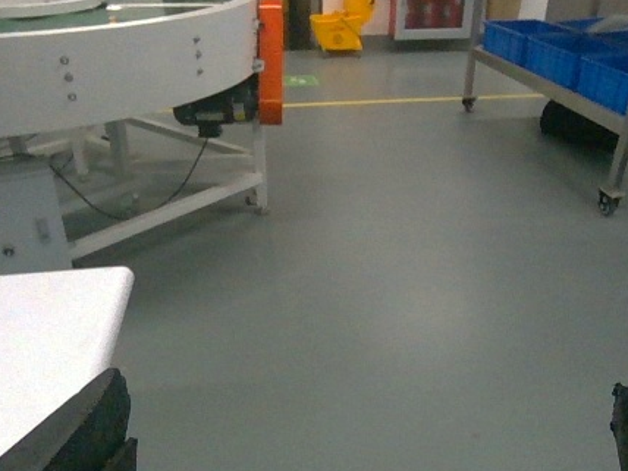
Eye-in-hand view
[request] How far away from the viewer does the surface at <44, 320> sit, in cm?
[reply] Looking through the camera, the surface at <44, 320> is about 54.8 centimeters away.
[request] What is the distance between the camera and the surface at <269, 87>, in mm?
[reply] Looking through the camera, the surface at <269, 87> is about 2116 millimeters away.
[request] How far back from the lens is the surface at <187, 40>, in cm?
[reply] The distance from the camera to the surface at <187, 40> is 169.4 centimeters.
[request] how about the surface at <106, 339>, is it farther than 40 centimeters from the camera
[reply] yes
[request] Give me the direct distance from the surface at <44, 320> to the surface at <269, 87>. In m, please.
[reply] In the real scene, the surface at <44, 320> and the surface at <269, 87> are separated by 1.682 meters, point to point.
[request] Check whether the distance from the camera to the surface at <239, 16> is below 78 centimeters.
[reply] no
